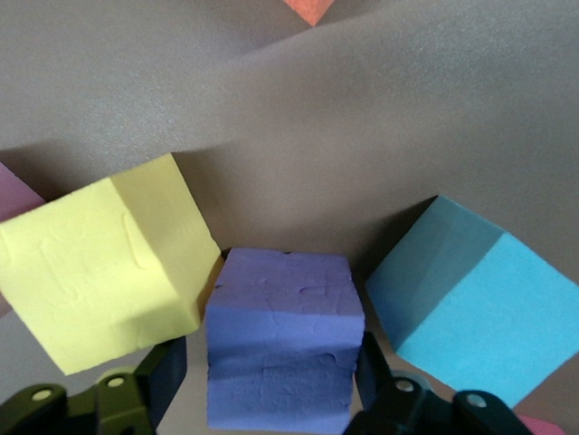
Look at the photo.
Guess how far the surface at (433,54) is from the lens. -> Roughly 0.155 meters.
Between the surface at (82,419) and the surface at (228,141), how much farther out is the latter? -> Roughly 0.066 meters.
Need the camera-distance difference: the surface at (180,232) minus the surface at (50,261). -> Roughly 0.028 meters.
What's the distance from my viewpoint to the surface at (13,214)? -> Roughly 0.153 meters.
